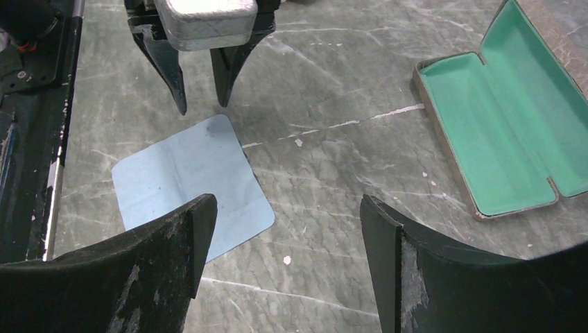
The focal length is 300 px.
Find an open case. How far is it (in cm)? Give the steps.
Location: (513, 118)
Opposite edges: (480, 44), (549, 204)
Apparent size = √((549 - 480)² + (204 - 44)²) = 174 px
Real size ≈ 16.0 cm
Distance = focal length · real size / apparent size = 300 · 16.0 / 174 = 27.6 cm
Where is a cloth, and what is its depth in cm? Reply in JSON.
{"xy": [191, 187], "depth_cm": 29.7}
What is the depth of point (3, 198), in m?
0.32
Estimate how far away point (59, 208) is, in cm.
30.6
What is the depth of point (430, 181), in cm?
27.1
